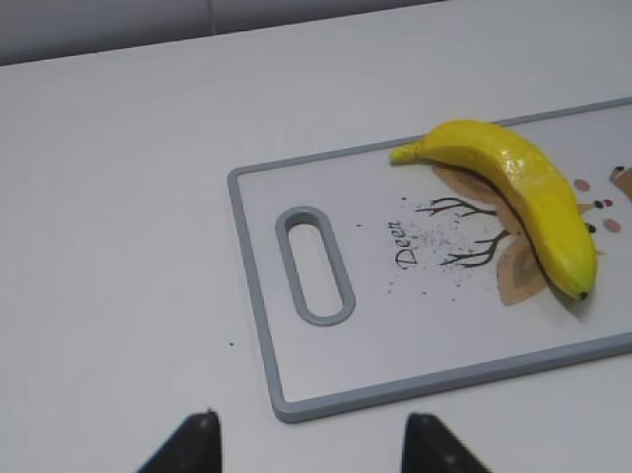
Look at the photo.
<question>Suppose you stand behind the camera facing the same way. Which shoulder, right or left, is the board at (x=450, y=306) farther from?</question>
<answer>left</answer>
<question>As the camera sees it, are both 'the gripper isn't right of the banana' and 'the banana isn't left of the gripper' true?</question>
<answer>yes</answer>
